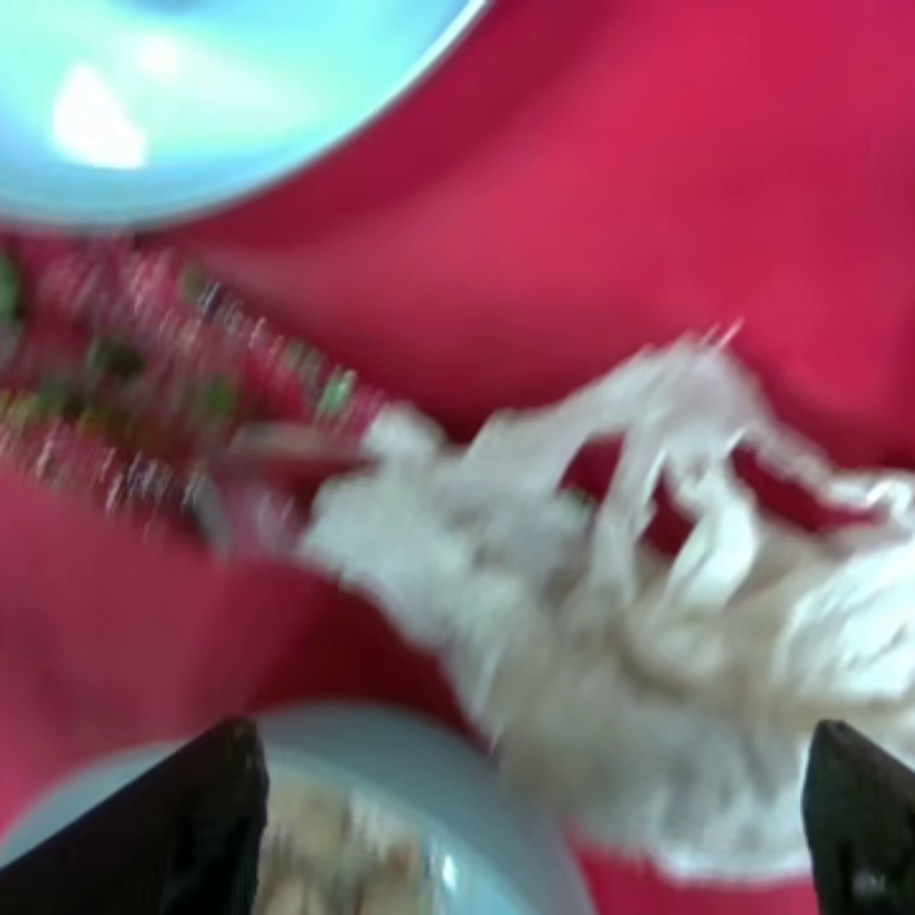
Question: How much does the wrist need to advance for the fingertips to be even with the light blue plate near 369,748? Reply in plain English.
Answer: Close to 4.9 cm.

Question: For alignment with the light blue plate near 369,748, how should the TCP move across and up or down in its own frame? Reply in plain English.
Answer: It's 3.2 cm to the left and 4.6 cm down.

